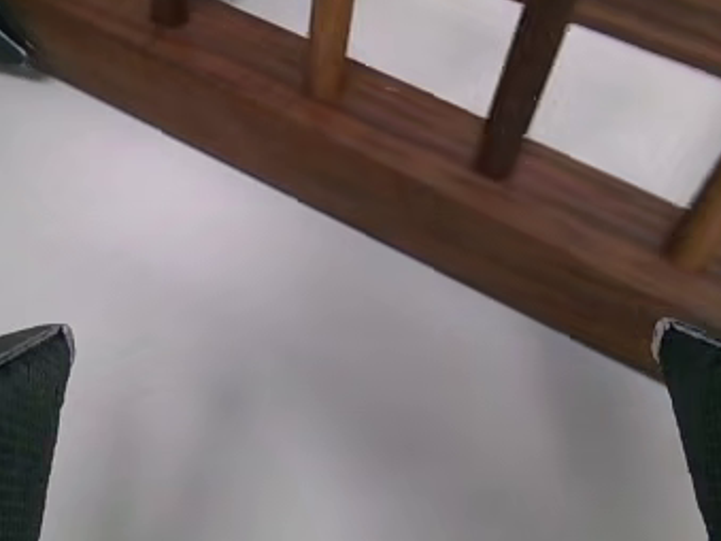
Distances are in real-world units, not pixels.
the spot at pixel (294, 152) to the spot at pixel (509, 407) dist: 0.066 metres
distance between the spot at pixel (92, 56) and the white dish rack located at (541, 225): No white dish rack visible
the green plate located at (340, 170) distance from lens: Green plate not found
